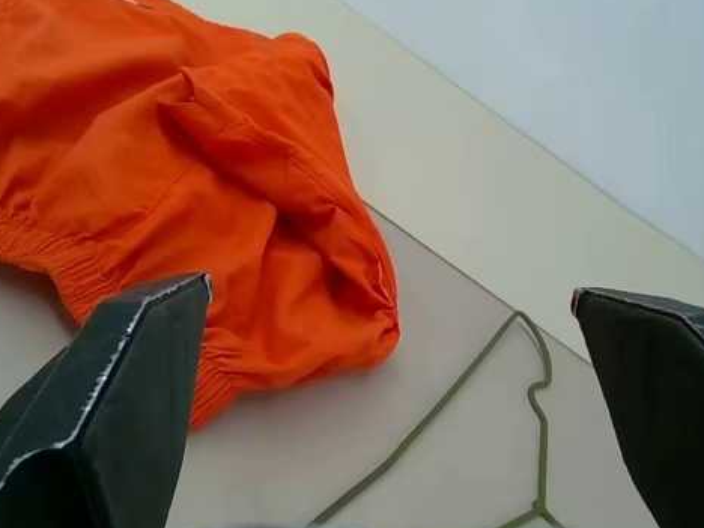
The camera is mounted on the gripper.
From where this photo was taken, how far away is the spot at pixel (167, 106)?
291 millimeters.
Would you say the spot at pixel (160, 418) lies more than 30 millimeters from where the camera is?
Yes.
what's the real distance the spot at pixel (160, 418) to the spot at pixel (167, 106)
245 millimeters.
Please tell me the depth of the spot at pixel (115, 211) as seen from the camera.
254 millimeters.
What depth does the camera see the spot at pixel (629, 470) at?
87 millimeters.
how far away is the spot at pixel (364, 316) from the camera in this shot
312 millimeters.
